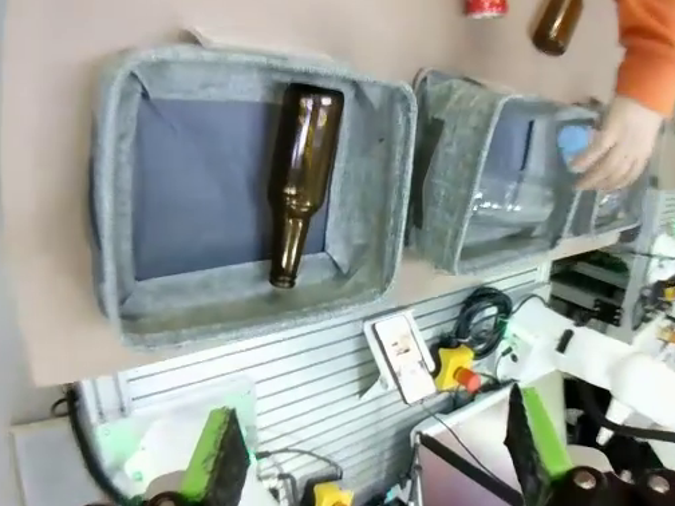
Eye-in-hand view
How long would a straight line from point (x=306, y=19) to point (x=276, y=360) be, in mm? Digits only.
480
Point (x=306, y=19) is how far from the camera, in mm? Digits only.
429
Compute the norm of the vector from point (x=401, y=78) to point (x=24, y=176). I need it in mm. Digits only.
394
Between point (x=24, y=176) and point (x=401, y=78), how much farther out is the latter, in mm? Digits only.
195
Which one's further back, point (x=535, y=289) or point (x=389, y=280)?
point (x=535, y=289)
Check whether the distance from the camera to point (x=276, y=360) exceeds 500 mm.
yes
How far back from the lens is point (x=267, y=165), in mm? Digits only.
452
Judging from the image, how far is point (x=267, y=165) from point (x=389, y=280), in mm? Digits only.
169
